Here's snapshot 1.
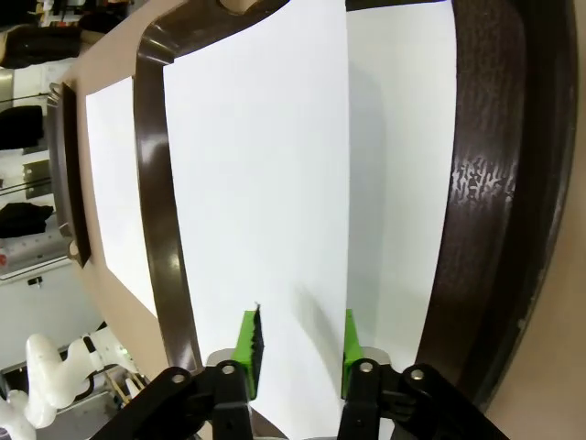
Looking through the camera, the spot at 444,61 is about 10.7cm away.
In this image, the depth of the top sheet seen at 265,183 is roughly 17.3cm.
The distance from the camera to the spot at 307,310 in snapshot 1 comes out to 17.4cm.
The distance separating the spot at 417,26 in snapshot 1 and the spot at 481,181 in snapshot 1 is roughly 6.7cm.
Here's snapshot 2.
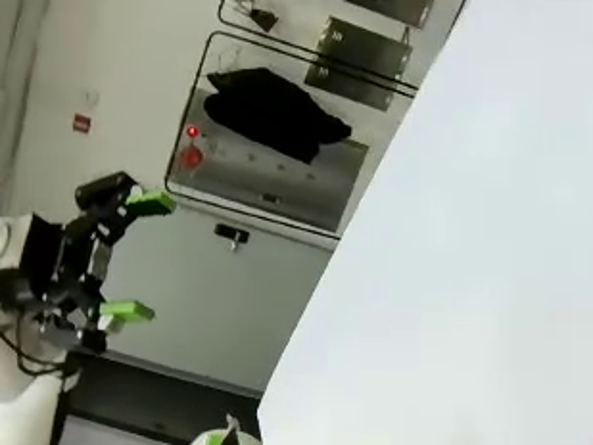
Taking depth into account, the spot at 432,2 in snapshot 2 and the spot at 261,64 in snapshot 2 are 107.5cm apart.
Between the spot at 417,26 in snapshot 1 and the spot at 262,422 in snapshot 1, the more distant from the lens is the spot at 262,422 in snapshot 1.
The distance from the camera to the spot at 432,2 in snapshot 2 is 388.0cm.
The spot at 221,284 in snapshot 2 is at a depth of 468.0cm.
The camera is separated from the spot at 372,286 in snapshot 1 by 15.6cm.
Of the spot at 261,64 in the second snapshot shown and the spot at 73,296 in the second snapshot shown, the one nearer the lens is the spot at 73,296 in the second snapshot shown.
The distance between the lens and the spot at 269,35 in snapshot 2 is 400.6cm.
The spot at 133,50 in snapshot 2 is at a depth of 408.5cm.
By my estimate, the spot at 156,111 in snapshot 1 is 24.5cm from the camera.
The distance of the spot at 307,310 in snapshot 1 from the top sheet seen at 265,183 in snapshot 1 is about 7.1cm.
